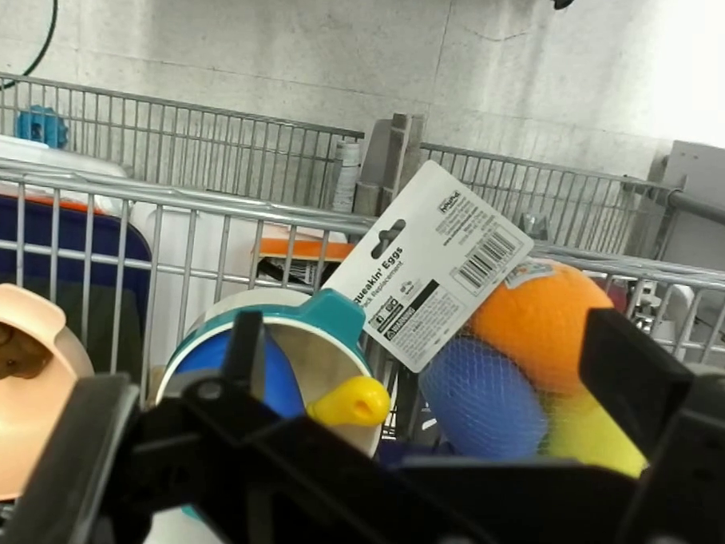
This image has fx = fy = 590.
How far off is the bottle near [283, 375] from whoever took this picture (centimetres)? Approximately 32.0 centimetres.
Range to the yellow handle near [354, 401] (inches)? Approximately 12.1 inches.
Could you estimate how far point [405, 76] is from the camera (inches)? Approximately 40.0 inches.
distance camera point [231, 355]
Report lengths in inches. Approximately 5.0 inches.
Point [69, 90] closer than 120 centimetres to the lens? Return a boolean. True
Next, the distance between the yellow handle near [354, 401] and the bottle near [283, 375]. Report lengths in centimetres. Approximately 4.2 centimetres.
